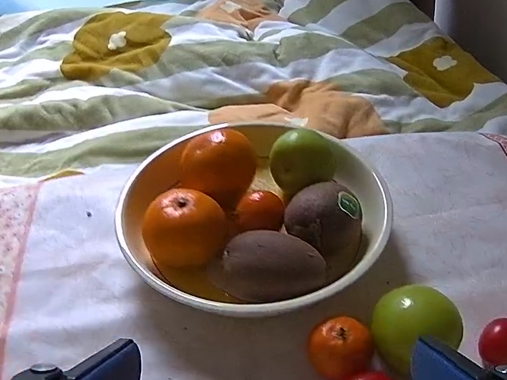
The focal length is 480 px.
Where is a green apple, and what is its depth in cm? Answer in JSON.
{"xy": [407, 312], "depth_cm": 26.1}
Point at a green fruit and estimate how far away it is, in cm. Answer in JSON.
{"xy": [301, 156], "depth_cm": 35.5}
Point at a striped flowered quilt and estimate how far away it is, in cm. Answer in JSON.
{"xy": [47, 92], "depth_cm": 87.0}
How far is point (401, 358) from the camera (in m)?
0.259
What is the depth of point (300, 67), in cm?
87.5
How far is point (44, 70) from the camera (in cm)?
90.8
